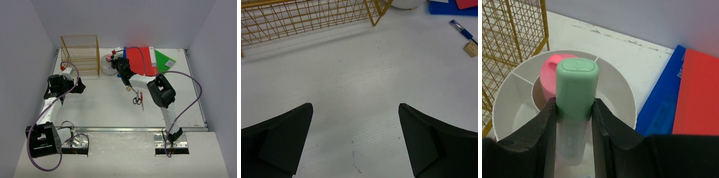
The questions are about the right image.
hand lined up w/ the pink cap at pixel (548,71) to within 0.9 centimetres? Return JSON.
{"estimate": false}

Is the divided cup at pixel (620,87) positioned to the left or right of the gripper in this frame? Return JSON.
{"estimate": "right"}

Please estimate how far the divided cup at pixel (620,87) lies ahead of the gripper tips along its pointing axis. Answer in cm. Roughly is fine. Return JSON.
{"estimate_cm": 7}

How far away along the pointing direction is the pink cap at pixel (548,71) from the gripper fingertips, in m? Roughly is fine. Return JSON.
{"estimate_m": 0.03}

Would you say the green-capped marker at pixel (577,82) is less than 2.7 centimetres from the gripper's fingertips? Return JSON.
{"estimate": false}

